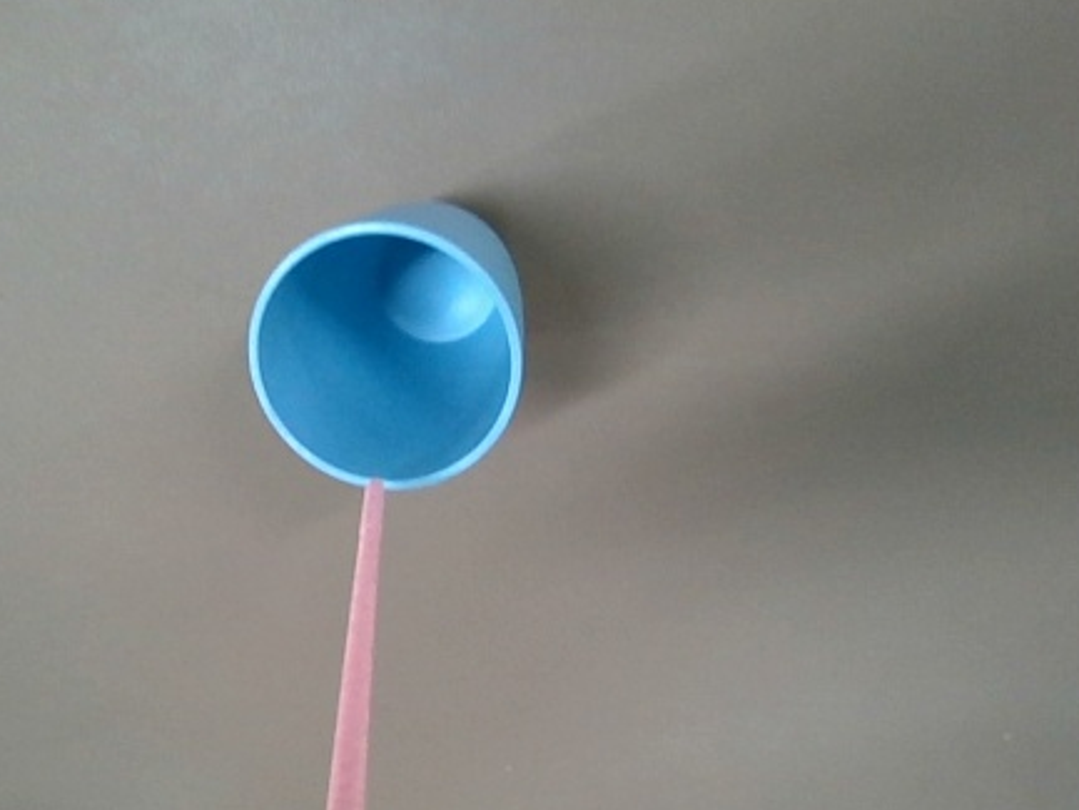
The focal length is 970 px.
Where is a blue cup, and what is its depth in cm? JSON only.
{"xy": [385, 330], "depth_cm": 36.5}
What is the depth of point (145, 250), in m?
0.38
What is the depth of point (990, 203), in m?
0.32
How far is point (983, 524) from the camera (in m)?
0.37
